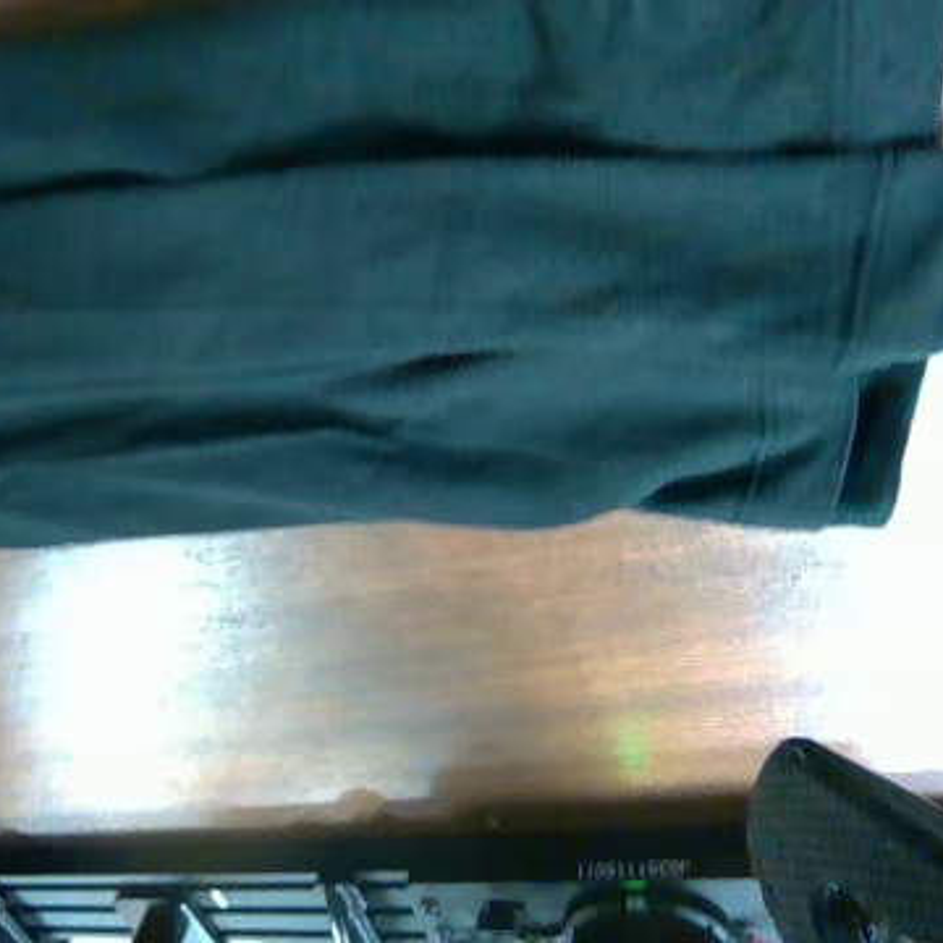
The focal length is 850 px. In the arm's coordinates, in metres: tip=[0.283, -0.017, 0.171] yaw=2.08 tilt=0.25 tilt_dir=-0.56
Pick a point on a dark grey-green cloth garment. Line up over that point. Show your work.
Dark grey-green cloth garment: pixel (499, 263)
Going straight down, the gripper lands at: (497, 291)
Offset right in the picture ≈ -0.001 m
Offset up in the picture ≈ 0.007 m
Picture right, in the arm's axes = (cos(yaw), sin(yaw)) = (cos(2.08), sin(2.08)) = (-0.487, 0.873)
Picture up, in the arm's axes = (-sin(yaw), cos(yaw)) = (-0.873, -0.487)
Move = offset right × picture right + offset up × picture up = -0.001 × (-0.487, 0.873) + 0.007 × (-0.873, -0.487) = (-0.006, -0.004) m
New position = tip + move = (0.283, -0.017) + (-0.006, -0.004) = (0.277, -0.021) m
Distance to move = √((-0.006)² + (-0.004)²) = 0.007 m
Lined up before moving (within 0.02 m)? 0.007 < 0.02, so yes
